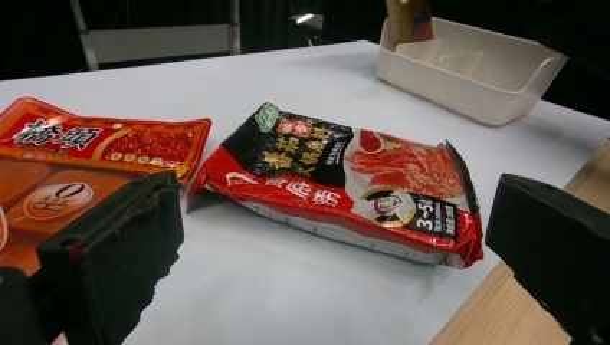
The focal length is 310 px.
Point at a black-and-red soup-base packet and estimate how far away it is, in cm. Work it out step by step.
Pixel: (346, 184)
Edge pixels: (218, 148), (477, 213)
Span in the image = sqrt((477 - 218)**2 + (213 - 148)**2) = 267 px
Actual span ~ 19.2 cm
Depth = focal length * actual span / span in the image = 310 * 19.2 / 267 = 22.3 cm
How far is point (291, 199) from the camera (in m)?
0.21
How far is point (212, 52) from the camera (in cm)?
185.7
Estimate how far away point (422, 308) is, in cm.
18.6
